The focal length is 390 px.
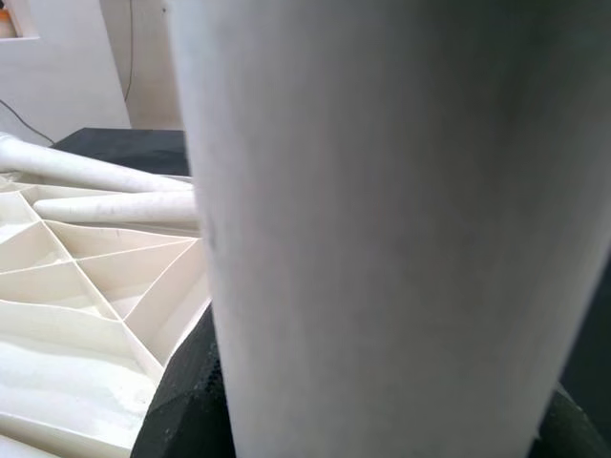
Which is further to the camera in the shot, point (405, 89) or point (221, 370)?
point (221, 370)

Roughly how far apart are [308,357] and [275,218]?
22mm

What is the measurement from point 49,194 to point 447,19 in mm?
508

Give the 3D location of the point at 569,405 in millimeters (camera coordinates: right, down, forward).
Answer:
(45, 31, 66)

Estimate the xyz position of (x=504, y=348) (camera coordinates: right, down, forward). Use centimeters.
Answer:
(2.8, 1.7, 5.4)

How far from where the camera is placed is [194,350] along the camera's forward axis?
68 millimetres

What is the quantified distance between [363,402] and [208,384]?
2.5 cm

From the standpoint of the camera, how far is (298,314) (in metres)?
0.055

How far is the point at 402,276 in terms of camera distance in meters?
0.050

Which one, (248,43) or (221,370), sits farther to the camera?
(221,370)

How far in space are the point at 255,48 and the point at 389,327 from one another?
39 mm

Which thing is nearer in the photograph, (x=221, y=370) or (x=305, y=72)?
(x=305, y=72)

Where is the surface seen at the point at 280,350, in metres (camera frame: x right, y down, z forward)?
(-0.004, 0.019, 0.058)

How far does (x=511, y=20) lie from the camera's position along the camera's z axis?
4.0 cm

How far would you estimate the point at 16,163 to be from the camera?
0.451 meters

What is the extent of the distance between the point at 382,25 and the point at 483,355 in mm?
45

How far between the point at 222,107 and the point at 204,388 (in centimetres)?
4.4

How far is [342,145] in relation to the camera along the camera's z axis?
46 millimetres

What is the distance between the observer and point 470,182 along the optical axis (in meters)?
0.045

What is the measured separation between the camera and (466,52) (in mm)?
41

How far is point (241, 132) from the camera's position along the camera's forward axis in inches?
1.94
